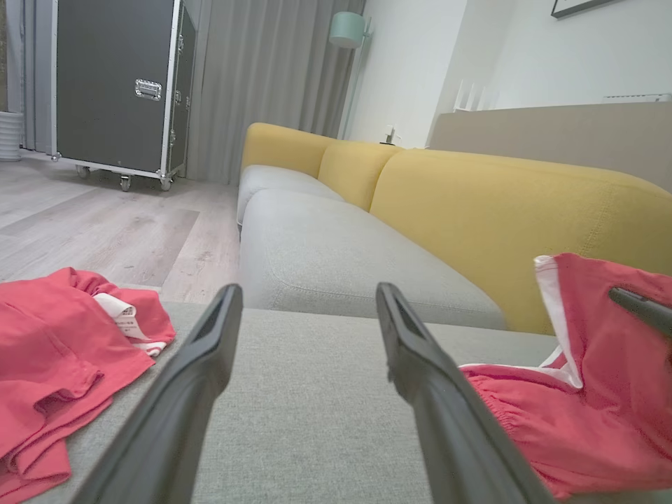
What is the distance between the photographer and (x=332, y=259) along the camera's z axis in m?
0.747

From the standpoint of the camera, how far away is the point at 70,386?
218 millimetres

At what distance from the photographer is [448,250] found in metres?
1.100

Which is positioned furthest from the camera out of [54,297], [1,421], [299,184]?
[299,184]

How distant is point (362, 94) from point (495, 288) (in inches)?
103.67

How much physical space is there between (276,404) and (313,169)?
263.5 centimetres

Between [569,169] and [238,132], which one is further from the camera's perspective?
[238,132]

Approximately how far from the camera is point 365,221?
126.8 cm

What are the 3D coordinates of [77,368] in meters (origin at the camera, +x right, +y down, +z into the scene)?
(-0.192, 0.087, 0.232)

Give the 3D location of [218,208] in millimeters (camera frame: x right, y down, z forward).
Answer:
(-852, -319, 2447)

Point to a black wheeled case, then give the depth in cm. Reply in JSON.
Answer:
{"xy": [117, 83], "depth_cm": 206.4}

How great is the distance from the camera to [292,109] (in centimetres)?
343.5

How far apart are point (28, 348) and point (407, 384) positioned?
27.0cm

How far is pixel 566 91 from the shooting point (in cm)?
149.2

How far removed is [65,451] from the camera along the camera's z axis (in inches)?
7.01

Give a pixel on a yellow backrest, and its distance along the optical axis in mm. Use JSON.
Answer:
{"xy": [523, 202], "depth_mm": 871}

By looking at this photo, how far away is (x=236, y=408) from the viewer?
0.253m

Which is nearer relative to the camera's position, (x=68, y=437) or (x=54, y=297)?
(x=68, y=437)

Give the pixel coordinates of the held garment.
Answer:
(593, 399)

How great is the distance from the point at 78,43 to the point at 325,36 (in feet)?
7.049
